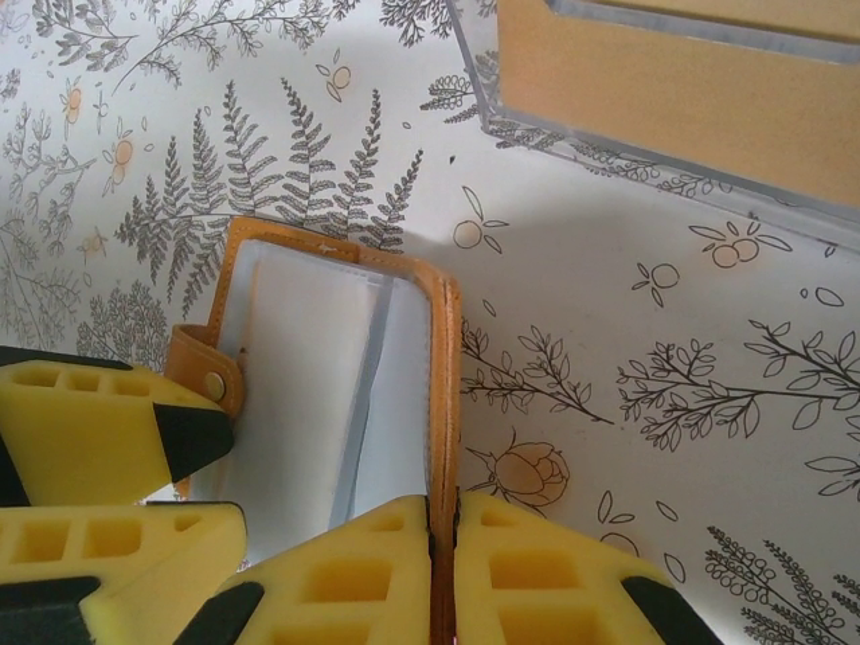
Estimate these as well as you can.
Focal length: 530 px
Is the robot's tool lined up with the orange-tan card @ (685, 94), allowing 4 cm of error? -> No
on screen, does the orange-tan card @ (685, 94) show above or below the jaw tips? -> The orange-tan card @ (685, 94) appears above the jaw tips in the picture.
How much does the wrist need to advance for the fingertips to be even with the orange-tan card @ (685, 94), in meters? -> Around 0.04 m to go.
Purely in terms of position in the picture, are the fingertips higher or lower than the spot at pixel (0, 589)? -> The fingertips are higher in the picture.
